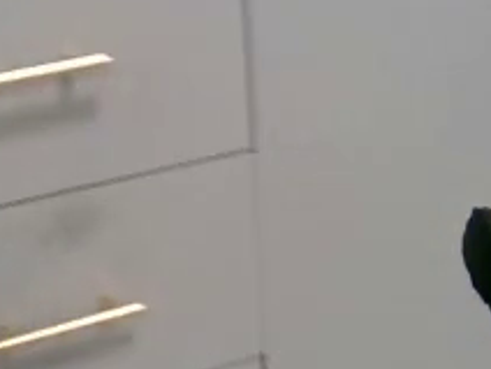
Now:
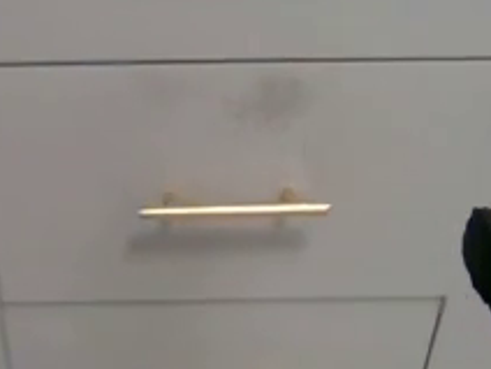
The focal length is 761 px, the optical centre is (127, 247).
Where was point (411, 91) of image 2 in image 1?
[185, 193]
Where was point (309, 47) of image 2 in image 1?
[91, 176]
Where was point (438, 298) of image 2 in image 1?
[259, 357]
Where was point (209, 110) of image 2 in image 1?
[18, 247]
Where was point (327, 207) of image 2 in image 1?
[144, 306]
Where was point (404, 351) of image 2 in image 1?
out of view
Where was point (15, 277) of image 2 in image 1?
out of view
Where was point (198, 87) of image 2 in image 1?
[3, 229]
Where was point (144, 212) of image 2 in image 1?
out of view
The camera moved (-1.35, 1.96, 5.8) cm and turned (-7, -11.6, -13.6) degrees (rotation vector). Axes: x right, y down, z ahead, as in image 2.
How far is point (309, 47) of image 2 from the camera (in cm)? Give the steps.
Same point in image 1: (91, 176)
Lens distortion: small
Without the rotation = (91, 176) rotated by (7, 11.6, 13.6) degrees = (275, 92)
Parallax in y = 92 − 47 = 45 px
Pixels from centre = 92 − 247 = -155 px
Depth = (focal length × move down − pixels from centre × move ahead) ÷ parallax = (761 × 1.96 − (-155) × 5.8) ÷ 45 = (1491.56 − (-899)) ÷ 45 = 2390.56 ÷ 45 = 53.1 cm
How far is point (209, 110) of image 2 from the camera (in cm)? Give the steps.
Same point in image 1: (18, 247)
Lens distortion: small
Without the rotation = (18, 247) rotated by (7, 11.6, 13.6) degrees = (185, 147)
Parallax in y = 147 − 110 = 37 px
Pixels from centre = 147 − 247 = -100 px
Depth = (focal length × move down − pixels from centre × move ahead) ÷ parallax = (761 × 1.96 − (-100) × 5.8) ÷ 37 = (1491.56 − (-580)) ÷ 37 = 2071.56 ÷ 37 = 56.0 cm
